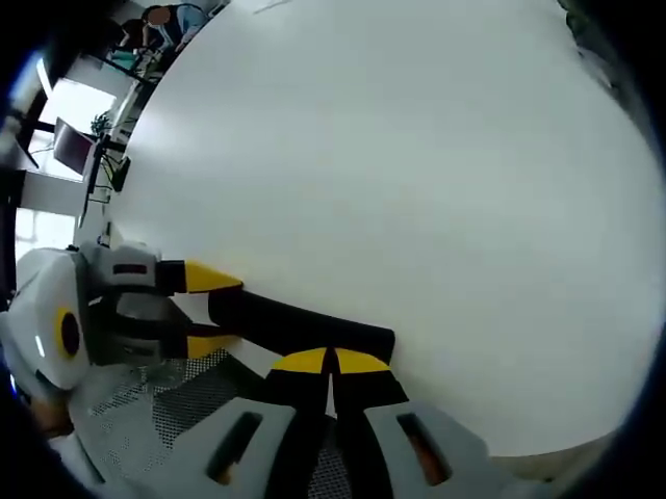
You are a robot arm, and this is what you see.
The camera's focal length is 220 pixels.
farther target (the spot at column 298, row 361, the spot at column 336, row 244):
spot at column 336, row 244
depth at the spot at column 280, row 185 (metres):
0.158
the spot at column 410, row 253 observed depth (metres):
0.122
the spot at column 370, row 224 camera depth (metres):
0.132
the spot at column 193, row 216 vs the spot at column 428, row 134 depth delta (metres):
0.078
